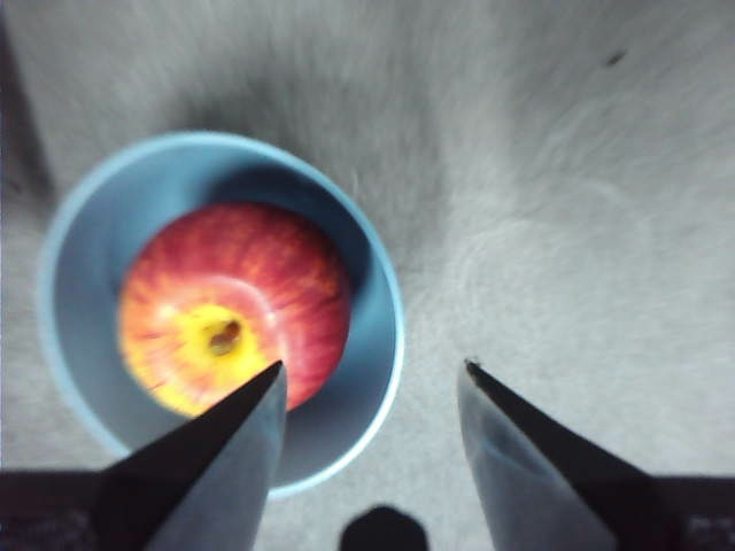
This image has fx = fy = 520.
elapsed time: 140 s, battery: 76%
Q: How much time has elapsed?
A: 140 seconds
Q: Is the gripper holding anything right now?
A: No, the gripper's fingers are open with nothing held between them.
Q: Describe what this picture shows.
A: A red and yellow apple sits in a blue bowl on a grey surface, with two open gripper fingers at the bottom of the view.
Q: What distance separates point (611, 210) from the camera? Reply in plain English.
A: The camera is 204 mm from point (611, 210).
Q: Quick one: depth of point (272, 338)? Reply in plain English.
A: It's about 162 mm away.
